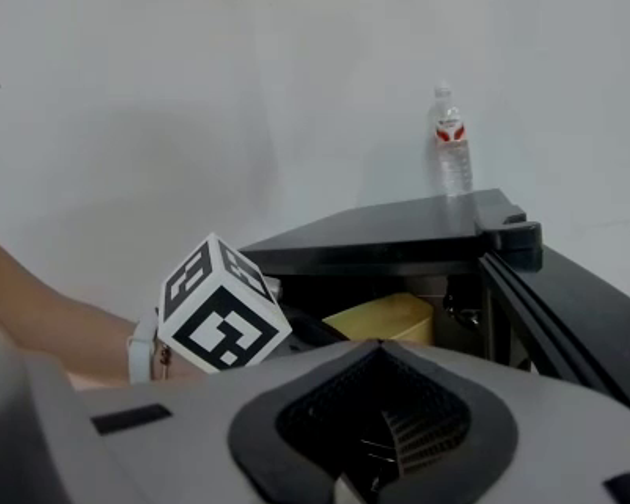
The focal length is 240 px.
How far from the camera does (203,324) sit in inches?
5.37

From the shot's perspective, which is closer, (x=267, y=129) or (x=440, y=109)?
(x=440, y=109)

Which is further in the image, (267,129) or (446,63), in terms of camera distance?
(267,129)

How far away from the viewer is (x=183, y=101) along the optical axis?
1.951 feet

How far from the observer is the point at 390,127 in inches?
19.04

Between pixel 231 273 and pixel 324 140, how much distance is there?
1.833 ft

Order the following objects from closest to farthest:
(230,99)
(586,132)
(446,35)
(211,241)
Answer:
(211,241)
(586,132)
(446,35)
(230,99)

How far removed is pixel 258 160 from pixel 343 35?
442mm

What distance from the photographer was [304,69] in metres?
0.567

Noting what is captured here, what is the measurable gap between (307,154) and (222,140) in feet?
0.905

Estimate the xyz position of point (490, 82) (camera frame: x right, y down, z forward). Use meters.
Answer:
(0.325, -0.338, 0.308)

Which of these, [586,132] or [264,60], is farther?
[264,60]

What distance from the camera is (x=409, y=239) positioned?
0.197m

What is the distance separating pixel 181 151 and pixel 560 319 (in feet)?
2.552

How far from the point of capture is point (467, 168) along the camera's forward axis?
1.212ft

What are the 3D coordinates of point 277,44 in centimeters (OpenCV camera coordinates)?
(-15.5, -61.5, 58.8)

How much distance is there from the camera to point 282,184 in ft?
2.366

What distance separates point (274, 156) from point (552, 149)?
71.9 cm

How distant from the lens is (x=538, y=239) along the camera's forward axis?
0.103 metres

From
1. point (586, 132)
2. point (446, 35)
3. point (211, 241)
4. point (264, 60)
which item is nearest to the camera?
point (211, 241)

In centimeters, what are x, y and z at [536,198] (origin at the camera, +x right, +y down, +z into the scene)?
(43.1, -10.1, 32.8)

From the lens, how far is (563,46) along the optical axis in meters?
0.181

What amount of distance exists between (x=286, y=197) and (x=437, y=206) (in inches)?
19.42
